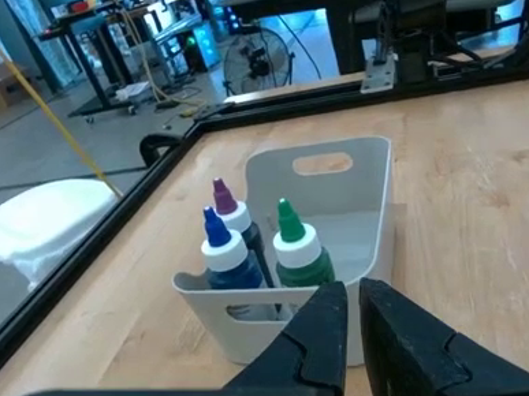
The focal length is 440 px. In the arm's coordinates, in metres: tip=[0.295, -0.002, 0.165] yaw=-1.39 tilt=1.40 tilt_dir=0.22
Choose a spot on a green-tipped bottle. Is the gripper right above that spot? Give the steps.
Green-tipped bottle: at (305, 268)
Going straight down, the gripper lands: below the image
Error right in the image ≈ -0.030 m
Error up in the image ≈ 0.127 m
Image right, in the arm's axes = (cos(yaw), sin(yaw)) = (cos(-1.39), sin(-1.39)) = (0.180, -0.984)
Image up, in the arm's axes = (-sin(yaw), cos(yaw)) = (0.984, 0.180)
Move = error right * image right + error up * image up = -0.030 * (0.180, -0.984) + 0.127 * (0.984, 0.180) = (0.120, 0.052) m
Goal = tip + move = (0.295, -0.002) + (0.120, 0.052) = (0.415, 0.050) m
Length of the move = sqrt(0.120^2 + 0.052^2) = 0.131 m
Lined up (within 0.02 m)? 0.131 >= 0.02, so no
